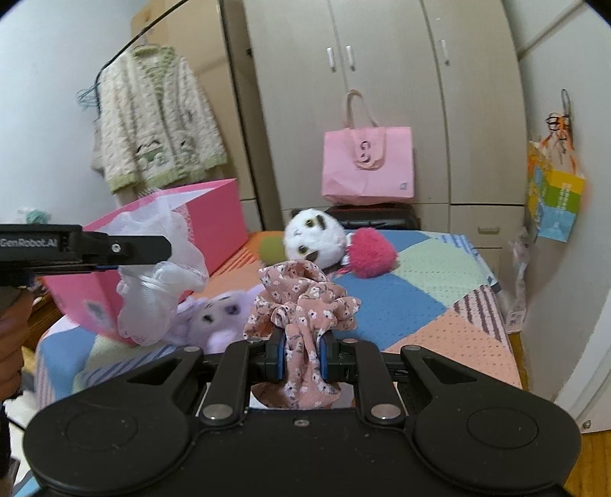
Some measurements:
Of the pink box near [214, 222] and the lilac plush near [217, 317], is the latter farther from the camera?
no

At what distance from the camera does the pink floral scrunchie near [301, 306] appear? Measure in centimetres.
~12.8 cm

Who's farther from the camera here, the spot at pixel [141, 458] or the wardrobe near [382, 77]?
the wardrobe near [382, 77]

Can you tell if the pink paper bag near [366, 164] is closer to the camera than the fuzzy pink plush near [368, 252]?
no

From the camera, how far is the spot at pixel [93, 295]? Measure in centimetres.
~23.8 cm

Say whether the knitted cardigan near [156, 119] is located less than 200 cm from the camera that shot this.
yes

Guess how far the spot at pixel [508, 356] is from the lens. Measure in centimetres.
~18.0 cm

